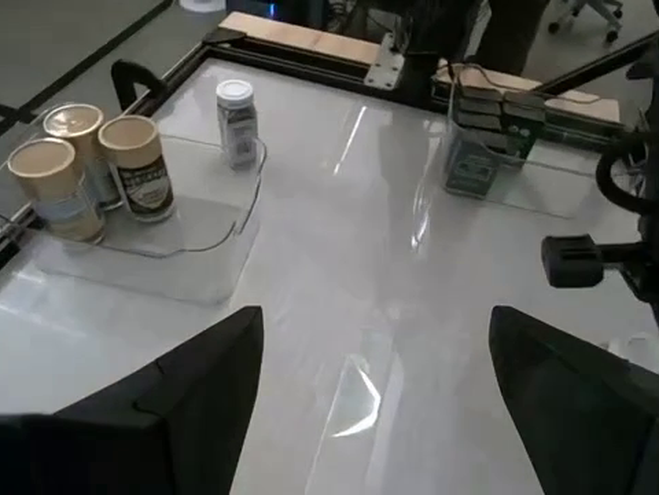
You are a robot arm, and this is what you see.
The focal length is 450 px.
Should you shift left or right to be lined up with the tan lid at (128, 132)? -> left
tool tip to the gold-labelled jar at (50, 176), distance please
(Unit: millimetres) -> 428
How much should the hand move up or down, in its own frame, to line up with the tan lid at (128, 132)? (Unit: millimetres) Use signs: + is up. -> 14
After a 890 mm push forward along its pointing axis, is the end effector still shy of the tan lid at (128, 132)? Write 1 for yes and 0 for no. -> 0
